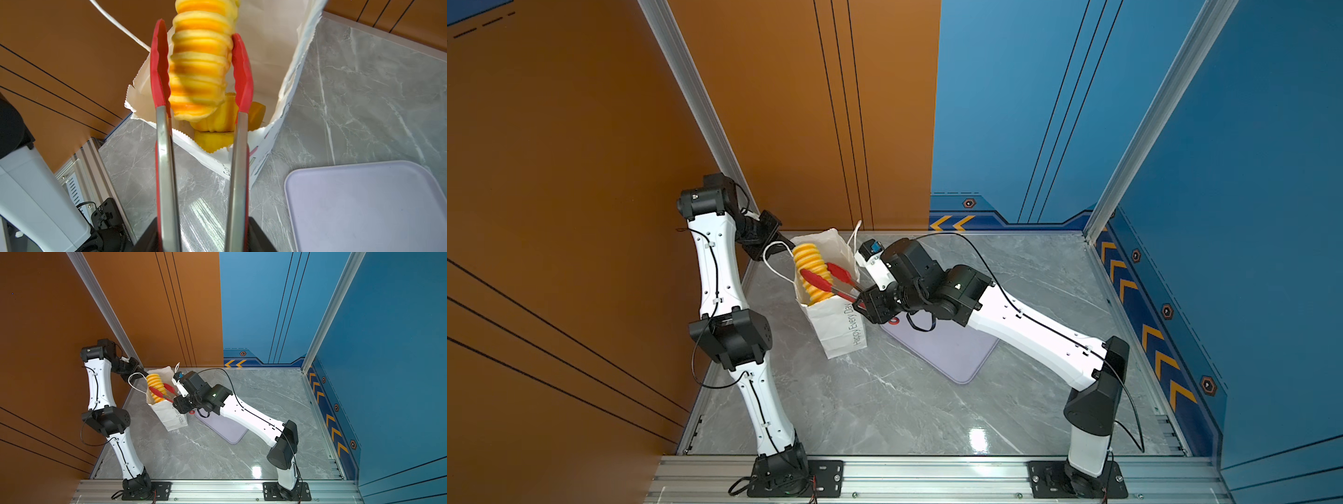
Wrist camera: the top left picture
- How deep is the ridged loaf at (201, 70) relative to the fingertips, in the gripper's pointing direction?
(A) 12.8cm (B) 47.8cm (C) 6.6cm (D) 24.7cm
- C
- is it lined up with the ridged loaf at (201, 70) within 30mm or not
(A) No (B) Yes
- A
